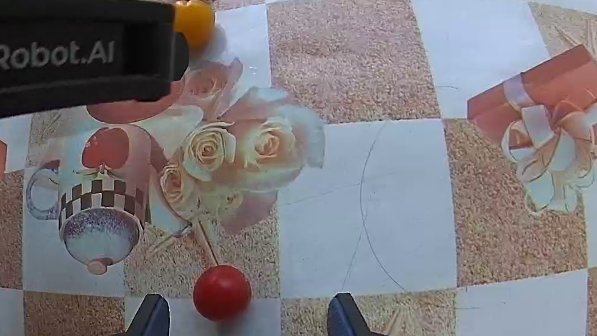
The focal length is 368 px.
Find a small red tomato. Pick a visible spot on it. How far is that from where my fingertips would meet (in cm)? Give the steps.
Where the fingertips would meet: pixel (250, 311), depth ≈ 12.9 cm
Small red tomato: pixel (221, 292), depth ≈ 11.8 cm
Forward = object depth - fingertip depth = 11.8 - 12.9 = -1.1 cm
Right of the fingertips ≈ -0.9 cm
Down from the fingertips ≈ -0.9 cm
Distance = √(forward² + right² + down²) = √((-1.1)² + (-0.9)² + (-0.9)²) = 1.7 cm
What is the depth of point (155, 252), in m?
0.143
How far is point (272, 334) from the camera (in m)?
0.128
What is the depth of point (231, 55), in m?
0.146
